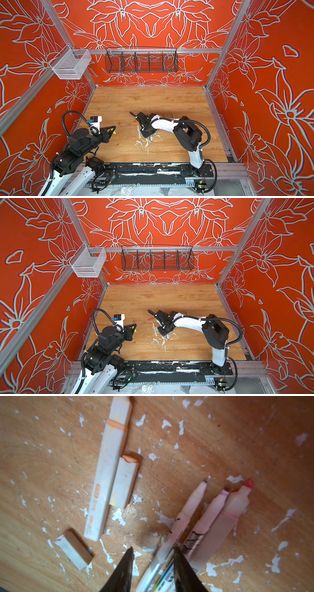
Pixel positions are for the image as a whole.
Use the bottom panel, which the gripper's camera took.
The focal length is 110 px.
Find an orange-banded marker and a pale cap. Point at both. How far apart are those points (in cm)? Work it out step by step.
Orange-banded marker: at (108, 472), depth: about 8.1 cm
Pale cap: at (124, 482), depth: about 8.2 cm
Difference in the image plane: about 1.3 cm
Depth difference = 8.2 - 8.1 = 0.1 cm
Distance = sqrt(difference in the image plane^2 + depth difference^2) = sqrt(1.3^2 + 0.1^2) = 1.3 cm
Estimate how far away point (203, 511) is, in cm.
9.2
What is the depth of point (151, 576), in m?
0.103
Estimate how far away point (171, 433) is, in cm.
7.9
